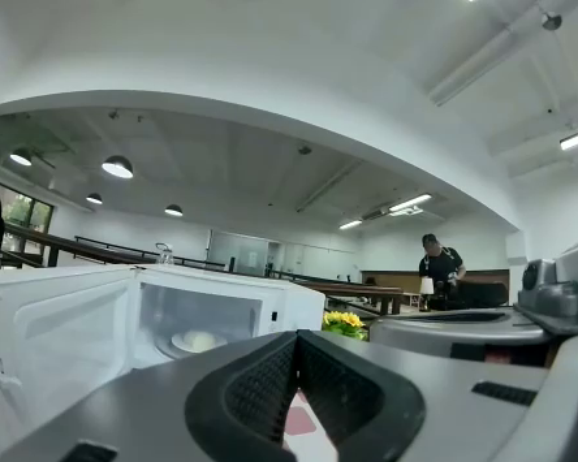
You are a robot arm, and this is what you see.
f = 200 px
In this picture, how far from the camera is the plate @ x=192, y=341 (centimetres)?
44 centimeters

Pick the farther one: the surface at x=340, y=158 or the surface at x=214, y=59.
the surface at x=340, y=158

What is the distance between the camera and the surface at x=399, y=203 (centimetres)?
396 centimeters

Farther one, the surface at x=346, y=142 or the surface at x=345, y=223?
the surface at x=345, y=223

I want the one farther from the camera, the surface at x=263, y=51 or the surface at x=445, y=169.
the surface at x=445, y=169

